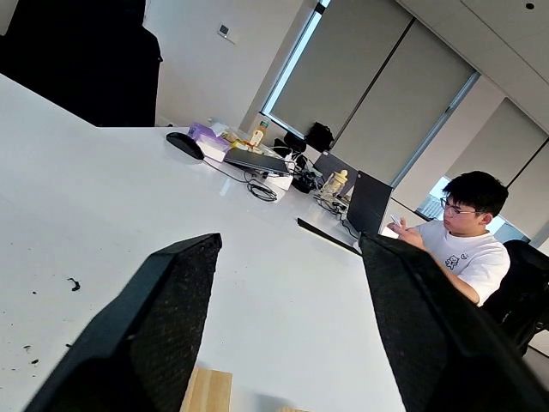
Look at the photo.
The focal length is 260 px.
Which is nearer to the camera, would you say: the point at (295, 342) or the point at (27, 295)?
=> The point at (27, 295).
The point at (63, 288) is how far from the point at (312, 379) (inches)?
=> 8.9 inches.
Which is the closer of the two, the point at (312, 379) or the point at (34, 332)?
=> The point at (34, 332).
Check which of the point at (311, 381) and the point at (238, 144) is farther from the camera.
=> The point at (238, 144).
Judging from the image, how far is the point at (238, 144) from the point at (295, 342) (inches)?
=> 38.5 inches.
Is the point at (63, 288) more distant from the camera than 16 inches? Return a boolean.
=> False
